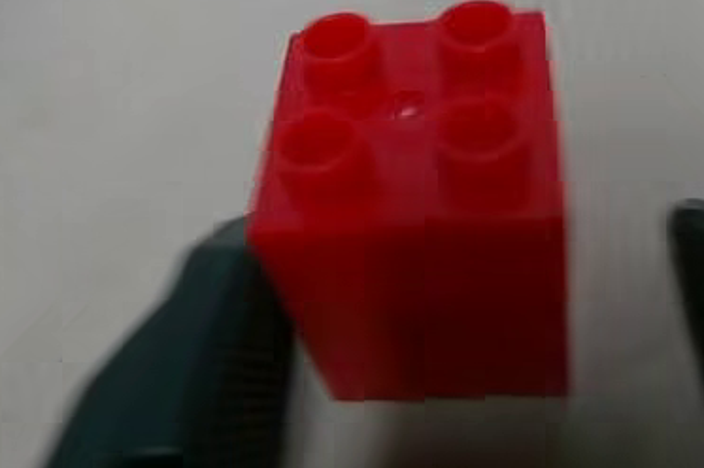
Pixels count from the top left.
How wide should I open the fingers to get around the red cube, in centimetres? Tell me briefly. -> That'd be about 3.0 cm.
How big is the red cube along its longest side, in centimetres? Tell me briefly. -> 4.5 cm end to end.
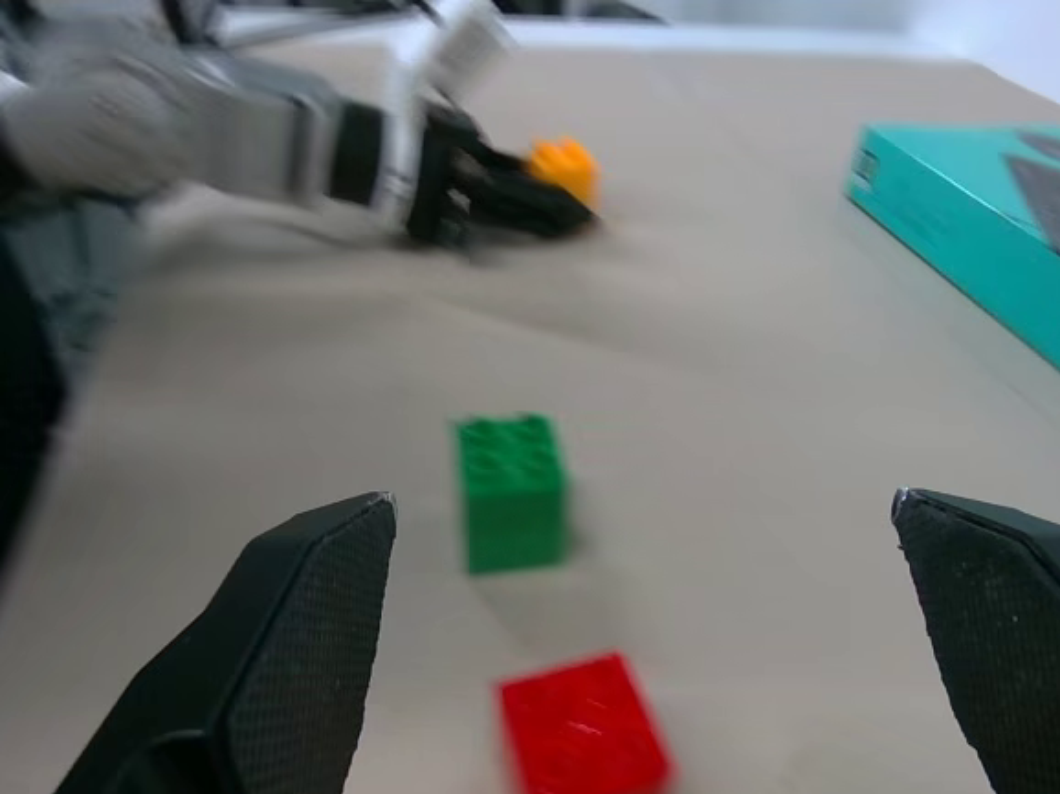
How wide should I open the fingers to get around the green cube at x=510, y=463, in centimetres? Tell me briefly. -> That'd be about 2.9 cm.
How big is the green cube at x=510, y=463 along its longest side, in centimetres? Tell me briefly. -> 4.5 cm end to end.
